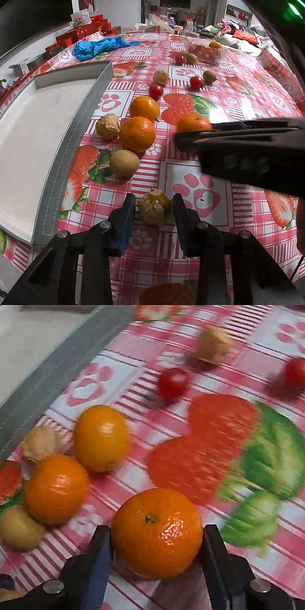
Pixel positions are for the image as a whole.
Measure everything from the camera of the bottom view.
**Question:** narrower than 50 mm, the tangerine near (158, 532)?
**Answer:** yes

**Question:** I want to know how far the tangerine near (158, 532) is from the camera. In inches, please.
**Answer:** Looks like 4.0 in.

